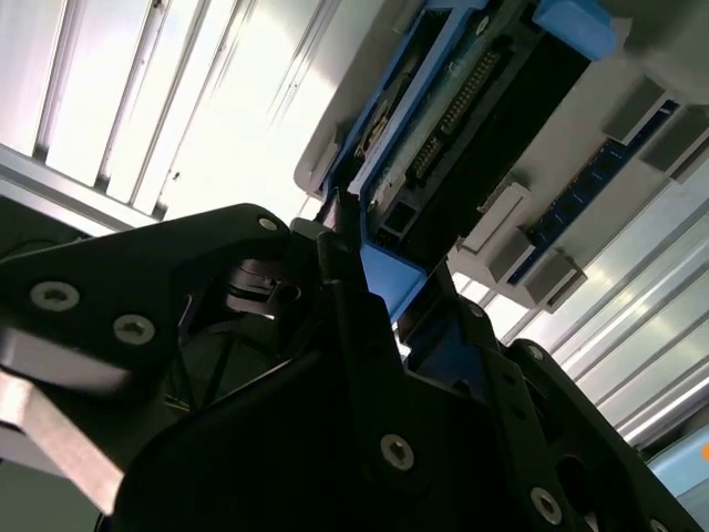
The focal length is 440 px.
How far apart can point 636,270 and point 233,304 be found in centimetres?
32.1

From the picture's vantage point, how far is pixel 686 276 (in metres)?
0.32

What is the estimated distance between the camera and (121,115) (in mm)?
265

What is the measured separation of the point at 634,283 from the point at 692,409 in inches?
6.43

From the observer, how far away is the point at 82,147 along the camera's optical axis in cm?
27.4

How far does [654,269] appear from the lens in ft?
1.05

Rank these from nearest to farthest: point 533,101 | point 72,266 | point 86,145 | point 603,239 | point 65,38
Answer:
point 72,266
point 533,101
point 65,38
point 86,145
point 603,239

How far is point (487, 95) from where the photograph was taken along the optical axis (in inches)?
4.01

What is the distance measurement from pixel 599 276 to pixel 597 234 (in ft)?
0.14

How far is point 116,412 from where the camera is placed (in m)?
0.06

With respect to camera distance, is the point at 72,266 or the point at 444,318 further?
the point at 444,318

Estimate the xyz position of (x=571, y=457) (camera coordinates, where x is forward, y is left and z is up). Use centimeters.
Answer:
(9.2, -4.6, -4.1)

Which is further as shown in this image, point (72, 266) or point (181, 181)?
point (181, 181)

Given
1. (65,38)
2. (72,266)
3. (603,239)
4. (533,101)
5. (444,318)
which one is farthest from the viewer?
(603,239)

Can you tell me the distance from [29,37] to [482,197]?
273 mm

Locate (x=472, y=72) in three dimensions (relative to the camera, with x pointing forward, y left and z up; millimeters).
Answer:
(105, -29, 46)

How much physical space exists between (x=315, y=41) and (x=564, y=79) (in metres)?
0.18

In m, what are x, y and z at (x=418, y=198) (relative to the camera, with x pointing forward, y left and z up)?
(0.115, -0.017, 0.017)

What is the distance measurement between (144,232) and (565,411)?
3.95 inches

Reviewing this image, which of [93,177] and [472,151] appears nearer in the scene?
[472,151]

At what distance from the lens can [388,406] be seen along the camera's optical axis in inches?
2.75

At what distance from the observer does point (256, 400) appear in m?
0.07

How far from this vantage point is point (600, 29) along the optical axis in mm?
89
